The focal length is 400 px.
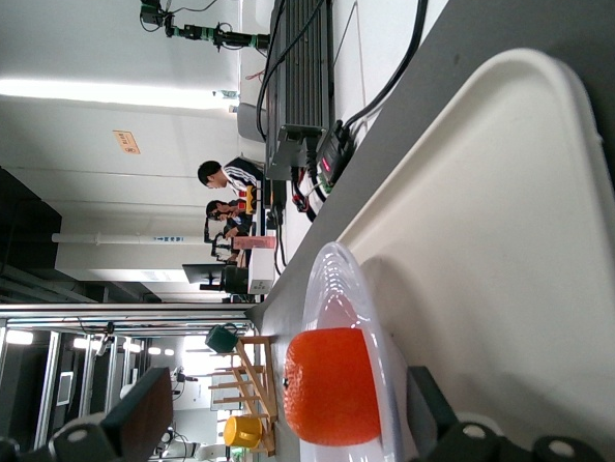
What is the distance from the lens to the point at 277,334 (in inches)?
34.22

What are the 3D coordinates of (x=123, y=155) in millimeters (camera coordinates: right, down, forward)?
(-1809, -739, 3945)

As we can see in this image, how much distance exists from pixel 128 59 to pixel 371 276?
329.3 centimetres

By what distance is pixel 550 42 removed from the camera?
12.7cm

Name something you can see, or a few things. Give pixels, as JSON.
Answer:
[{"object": "plate", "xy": [342, 299]}]

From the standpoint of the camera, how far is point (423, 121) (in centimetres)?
21.3

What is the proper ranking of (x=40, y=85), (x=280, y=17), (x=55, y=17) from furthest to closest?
(x=40, y=85)
(x=55, y=17)
(x=280, y=17)

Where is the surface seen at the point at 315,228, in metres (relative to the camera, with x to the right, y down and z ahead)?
(0.010, -0.003, 0.502)

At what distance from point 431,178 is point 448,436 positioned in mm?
121

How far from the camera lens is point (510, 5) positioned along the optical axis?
0.15 metres

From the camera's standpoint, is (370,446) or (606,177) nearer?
(606,177)

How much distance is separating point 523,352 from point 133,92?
3.61 metres

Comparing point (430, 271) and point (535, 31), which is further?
point (430, 271)

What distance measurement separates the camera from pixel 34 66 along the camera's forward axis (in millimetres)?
2984

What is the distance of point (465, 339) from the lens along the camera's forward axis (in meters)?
0.16

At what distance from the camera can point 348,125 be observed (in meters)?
0.36

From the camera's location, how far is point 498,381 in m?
0.14

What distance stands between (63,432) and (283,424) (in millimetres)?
696
